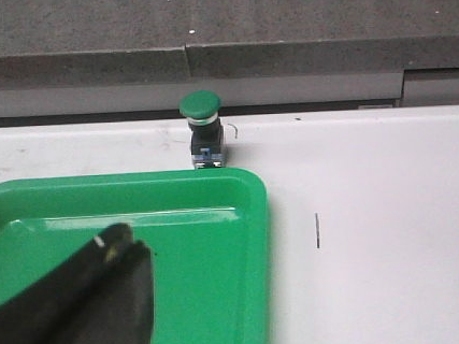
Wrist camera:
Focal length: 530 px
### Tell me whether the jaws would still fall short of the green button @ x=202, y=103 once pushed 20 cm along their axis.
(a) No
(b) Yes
(b)

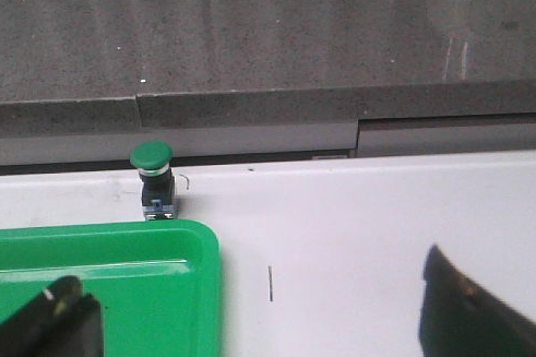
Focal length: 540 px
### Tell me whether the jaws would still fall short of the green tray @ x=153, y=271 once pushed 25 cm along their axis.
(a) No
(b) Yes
(b)

